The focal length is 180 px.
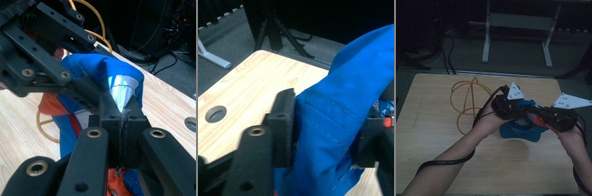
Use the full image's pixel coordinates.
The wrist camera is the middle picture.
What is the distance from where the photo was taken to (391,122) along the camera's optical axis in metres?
0.098

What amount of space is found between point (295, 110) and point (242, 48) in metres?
1.736

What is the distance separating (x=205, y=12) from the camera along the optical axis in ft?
6.392

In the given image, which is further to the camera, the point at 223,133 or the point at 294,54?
the point at 294,54

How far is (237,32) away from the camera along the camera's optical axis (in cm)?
190.3

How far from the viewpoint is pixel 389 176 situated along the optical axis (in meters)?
0.062

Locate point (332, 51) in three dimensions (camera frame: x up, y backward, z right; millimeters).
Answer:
(392, -1494, 309)

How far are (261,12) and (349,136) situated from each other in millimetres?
1461

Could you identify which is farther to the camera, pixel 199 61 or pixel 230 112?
pixel 199 61

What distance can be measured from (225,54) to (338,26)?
1035 mm

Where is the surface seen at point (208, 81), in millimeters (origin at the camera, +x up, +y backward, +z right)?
(133, -1415, -695)

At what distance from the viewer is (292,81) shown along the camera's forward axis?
455 millimetres

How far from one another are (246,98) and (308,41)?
133.4cm

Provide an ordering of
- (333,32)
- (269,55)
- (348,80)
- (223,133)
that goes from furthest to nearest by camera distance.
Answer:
(333,32), (269,55), (223,133), (348,80)

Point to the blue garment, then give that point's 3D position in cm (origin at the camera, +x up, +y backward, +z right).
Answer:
(341,118), at (-0.9, -7.6, 1.9)

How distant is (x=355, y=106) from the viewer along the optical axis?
0.073m

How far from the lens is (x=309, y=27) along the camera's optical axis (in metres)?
1.467

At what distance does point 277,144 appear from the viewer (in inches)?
3.00
